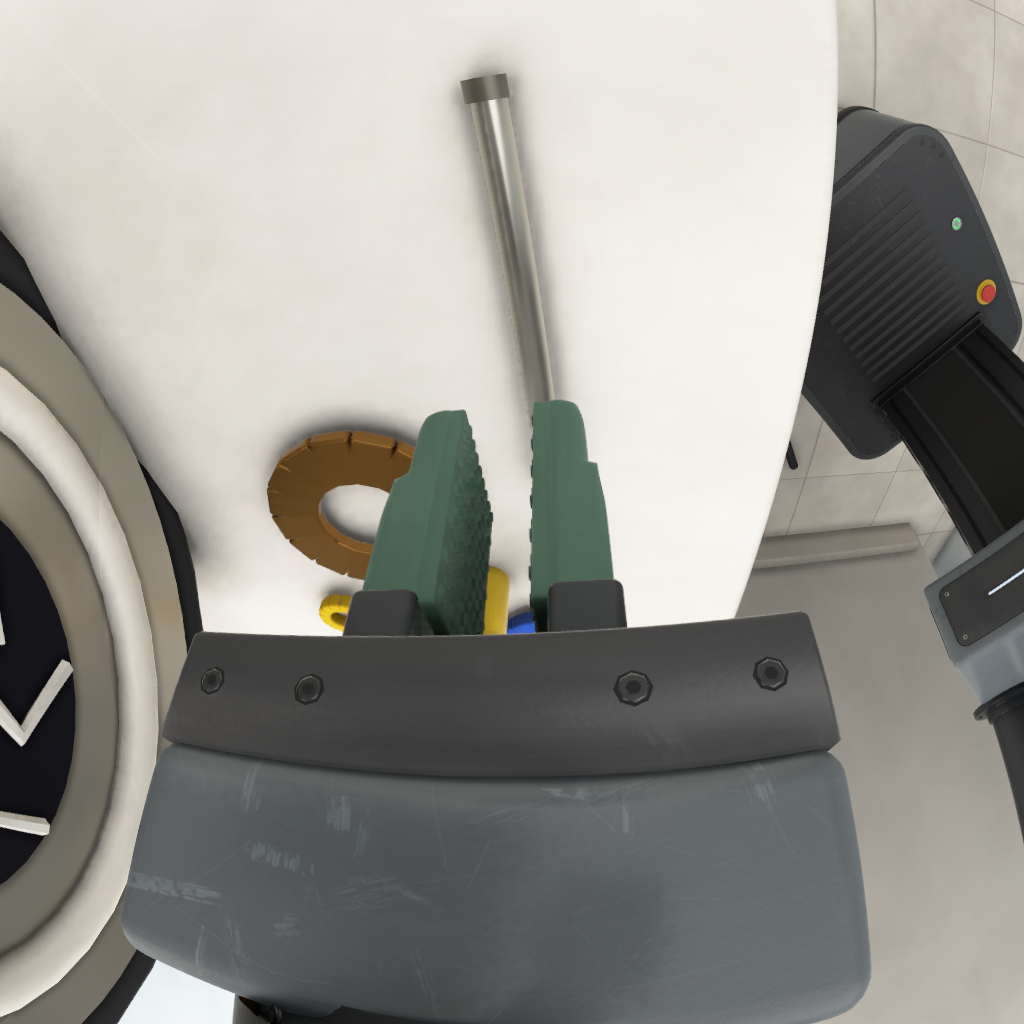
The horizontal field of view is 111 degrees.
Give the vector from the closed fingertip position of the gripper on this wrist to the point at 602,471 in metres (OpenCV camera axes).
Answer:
(0.044, -0.008, 0.121)

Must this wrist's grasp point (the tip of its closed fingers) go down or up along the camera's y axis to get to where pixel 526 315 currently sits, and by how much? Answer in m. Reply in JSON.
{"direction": "up", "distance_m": 0.058}

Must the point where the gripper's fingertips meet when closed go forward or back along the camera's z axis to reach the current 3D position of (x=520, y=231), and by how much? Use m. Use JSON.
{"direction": "forward", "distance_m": 0.026}

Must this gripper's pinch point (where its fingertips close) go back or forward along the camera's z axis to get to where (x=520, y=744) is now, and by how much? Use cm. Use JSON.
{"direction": "back", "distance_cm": 7.3}

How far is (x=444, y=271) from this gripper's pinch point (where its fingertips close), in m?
0.095

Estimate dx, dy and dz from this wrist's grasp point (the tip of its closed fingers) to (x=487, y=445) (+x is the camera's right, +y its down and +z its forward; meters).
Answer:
(-0.011, -0.019, 0.111)

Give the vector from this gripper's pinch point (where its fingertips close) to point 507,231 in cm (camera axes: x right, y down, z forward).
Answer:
(-0.1, -8.1, 2.5)

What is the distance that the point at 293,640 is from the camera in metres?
0.072

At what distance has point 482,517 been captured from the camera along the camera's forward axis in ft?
0.420

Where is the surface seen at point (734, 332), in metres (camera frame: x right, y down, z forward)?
(0.090, -0.073, 0.192)

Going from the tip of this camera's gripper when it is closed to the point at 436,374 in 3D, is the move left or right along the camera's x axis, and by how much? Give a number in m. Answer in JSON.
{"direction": "left", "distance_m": 0.031}

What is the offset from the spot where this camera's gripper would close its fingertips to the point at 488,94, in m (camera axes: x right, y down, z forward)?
(-0.007, -0.112, -0.009)

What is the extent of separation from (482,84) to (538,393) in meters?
0.117

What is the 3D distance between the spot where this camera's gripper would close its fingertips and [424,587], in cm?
5.4

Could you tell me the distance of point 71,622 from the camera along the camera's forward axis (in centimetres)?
18.9

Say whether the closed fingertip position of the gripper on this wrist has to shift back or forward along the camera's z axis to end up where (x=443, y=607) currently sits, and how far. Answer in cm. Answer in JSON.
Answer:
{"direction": "back", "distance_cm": 4.3}

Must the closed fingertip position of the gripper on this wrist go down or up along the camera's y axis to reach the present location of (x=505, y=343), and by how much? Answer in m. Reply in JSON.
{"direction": "up", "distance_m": 0.056}

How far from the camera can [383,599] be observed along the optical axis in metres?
0.082
